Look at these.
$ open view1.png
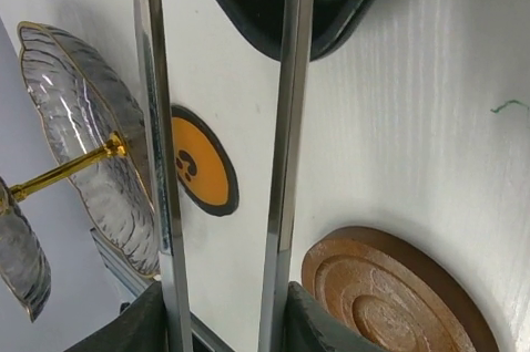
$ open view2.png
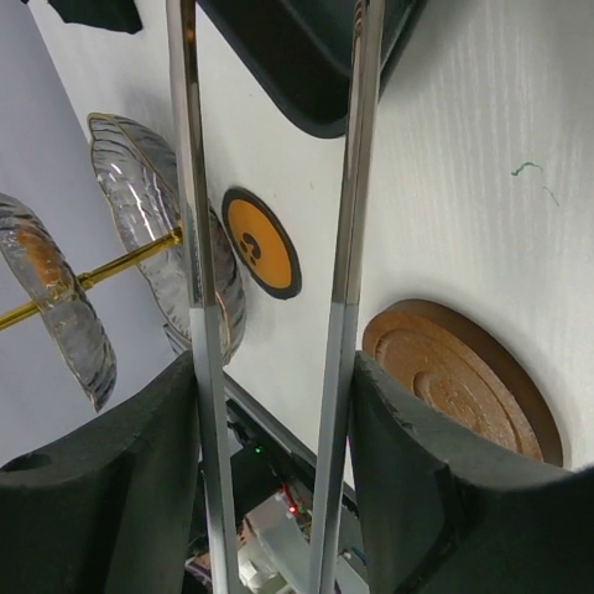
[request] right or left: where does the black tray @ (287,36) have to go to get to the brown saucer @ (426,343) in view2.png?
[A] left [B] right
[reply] [B] right
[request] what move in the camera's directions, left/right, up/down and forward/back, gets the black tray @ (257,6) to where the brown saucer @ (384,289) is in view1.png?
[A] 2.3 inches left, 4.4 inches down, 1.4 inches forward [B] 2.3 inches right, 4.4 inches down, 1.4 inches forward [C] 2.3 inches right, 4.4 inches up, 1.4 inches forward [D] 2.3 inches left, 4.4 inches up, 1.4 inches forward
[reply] [B] 2.3 inches right, 4.4 inches down, 1.4 inches forward
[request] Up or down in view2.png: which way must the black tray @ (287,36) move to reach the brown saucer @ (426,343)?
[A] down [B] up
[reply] [A] down
